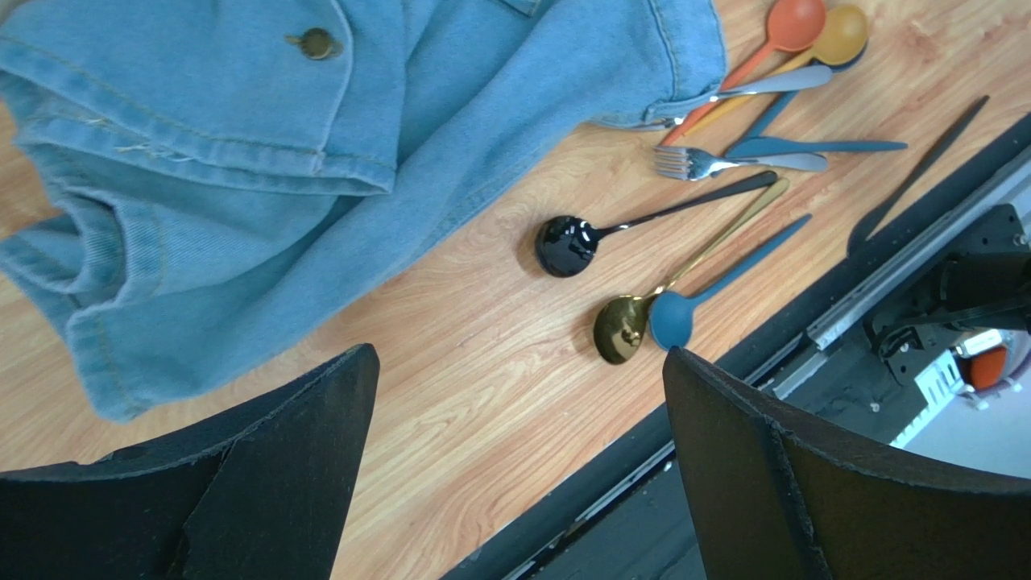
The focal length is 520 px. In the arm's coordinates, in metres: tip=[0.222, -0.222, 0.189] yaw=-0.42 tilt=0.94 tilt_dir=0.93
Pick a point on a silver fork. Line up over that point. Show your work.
Silver fork: at (689, 163)
Going straight down, the gripper lands at: (435, 333)
Gap right in the image: about 0.177 m
Gap up in the image: about 0.122 m
Image right, in the arm's axes = (cos(yaw), sin(yaw)) = (cos(-0.42), sin(-0.42)) = (0.913, -0.408)
Image up, in the arm's axes = (-sin(yaw), cos(yaw)) = (0.408, 0.913)
Move = gap right * image right + gap up * image up = 0.177 * (0.913, -0.408) + 0.122 * (0.408, 0.913) = (0.211, 0.039) m
Goal = tip + move = (0.222, -0.222) + (0.211, 0.039) = (0.433, -0.183) m
Length of the move = sqrt(0.211^2 + 0.039^2) = 0.215 m
Lined up to begin with (within 0.02 m)? 0.215 >= 0.02, so no
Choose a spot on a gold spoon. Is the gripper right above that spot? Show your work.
Gold spoon: at (621, 323)
Going straight down, the gripper lands at: (435, 333)
Gap right in the image: about 0.117 m
Gap up in the image: about 0.007 m
Image right, in the arm's axes = (cos(yaw), sin(yaw)) = (cos(-0.42), sin(-0.42)) = (0.913, -0.408)
Image up, in the arm's axes = (-sin(yaw), cos(yaw)) = (0.408, 0.913)
Move = gap right * image right + gap up * image up = 0.117 * (0.913, -0.408) + 0.007 * (0.408, 0.913) = (0.110, -0.041) m
Goal = tip + move = (0.222, -0.222) + (0.110, -0.041) = (0.332, -0.263) m
Length of the move = sqrt(0.110^2 + (-0.041)^2) = 0.117 m
Lined up (within 0.02 m)? 0.117 >= 0.02, so no
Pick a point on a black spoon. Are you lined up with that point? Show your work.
Black spoon: at (567, 240)
Going straight down, the gripper lands at: (435, 333)
Gap right in the image: about 0.077 m
Gap up in the image: about 0.058 m
Image right, in the arm's axes = (cos(yaw), sin(yaw)) = (cos(-0.42), sin(-0.42)) = (0.913, -0.408)
Image up, in the arm's axes = (-sin(yaw), cos(yaw)) = (0.408, 0.913)
Move = gap right * image right + gap up * image up = 0.077 * (0.913, -0.408) + 0.058 * (0.408, 0.913) = (0.094, 0.022) m
Goal = tip + move = (0.222, -0.222) + (0.094, 0.022) = (0.316, -0.200) m
Length of the move = sqrt(0.094^2 + 0.022^2) = 0.097 m
Lined up (within 0.02 m)? 0.097 >= 0.02, so no
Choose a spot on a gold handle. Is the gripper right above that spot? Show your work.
Gold handle: at (778, 188)
Going straight down, the gripper lands at: (435, 333)
Gap right in the image: about 0.259 m
Gap up in the image: about 0.111 m
Image right, in the arm's axes = (cos(yaw), sin(yaw)) = (cos(-0.42), sin(-0.42)) = (0.913, -0.408)
Image up, in the arm's axes = (-sin(yaw), cos(yaw)) = (0.408, 0.913)
Move = gap right * image right + gap up * image up = 0.259 * (0.913, -0.408) + 0.111 * (0.408, 0.913) = (0.282, -0.004) m
Goal = tip + move = (0.222, -0.222) + (0.282, -0.004) = (0.504, -0.226) m
Length of the move = sqrt(0.282^2 + (-0.004)^2) = 0.282 m
Lined up (within 0.02 m)? 0.282 >= 0.02, so no
